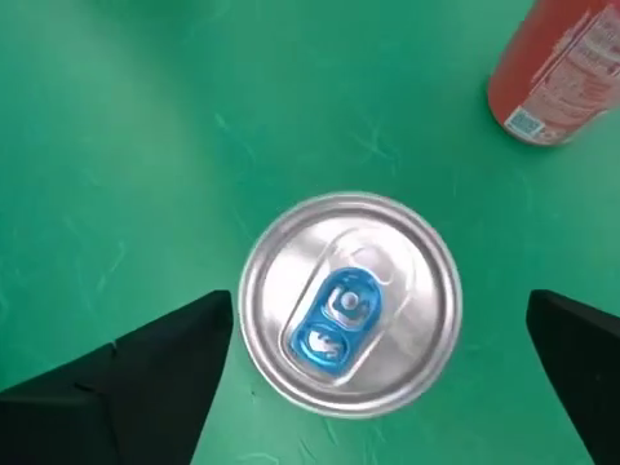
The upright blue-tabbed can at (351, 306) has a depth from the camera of 4.0 inches.
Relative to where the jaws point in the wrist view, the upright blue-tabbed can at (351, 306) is 0.2 inches up.
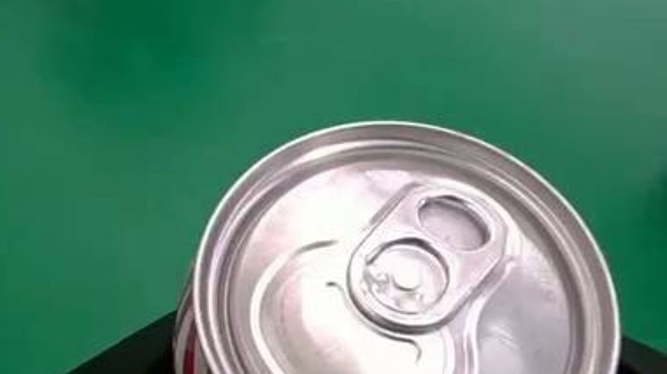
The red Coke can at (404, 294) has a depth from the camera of 3.1 inches.
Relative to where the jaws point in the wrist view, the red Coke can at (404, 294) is 0.8 inches up.
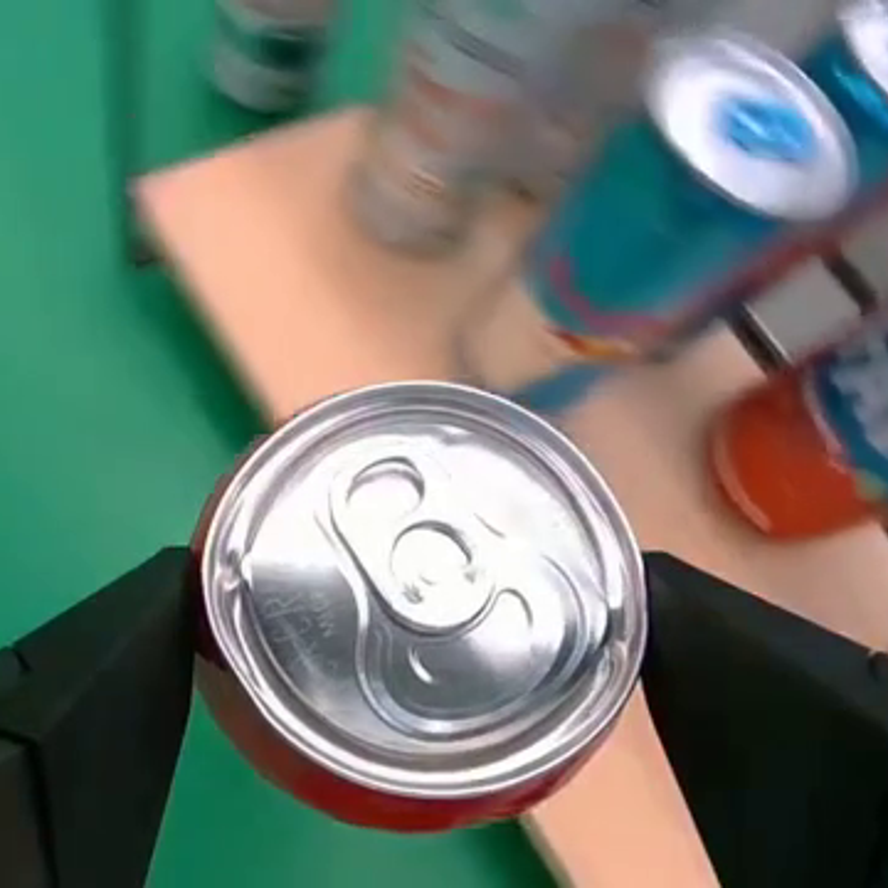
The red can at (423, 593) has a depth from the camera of 3.7 inches.
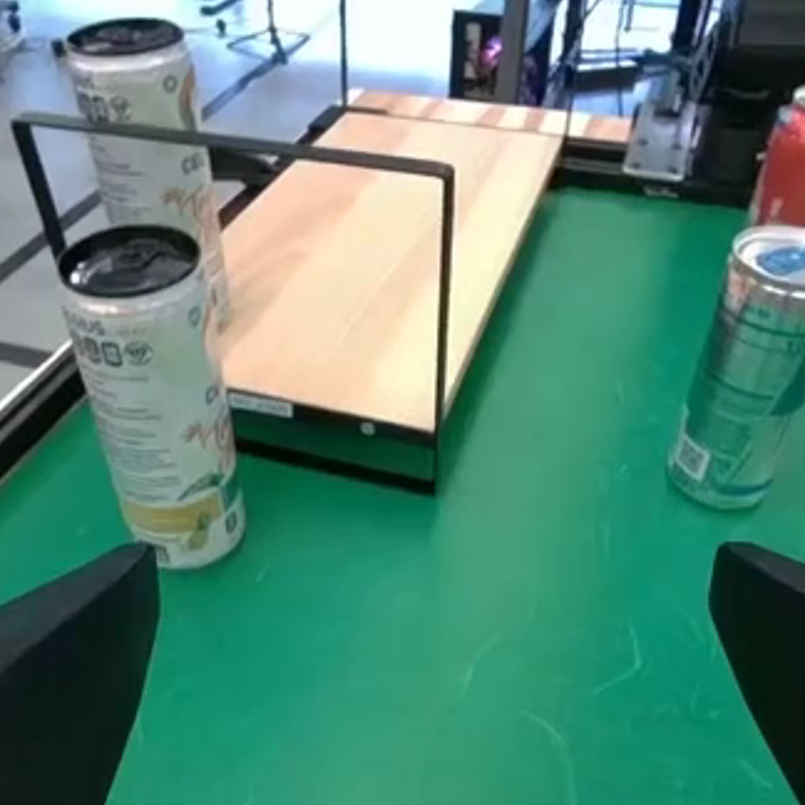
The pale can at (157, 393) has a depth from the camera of 12.4 inches.
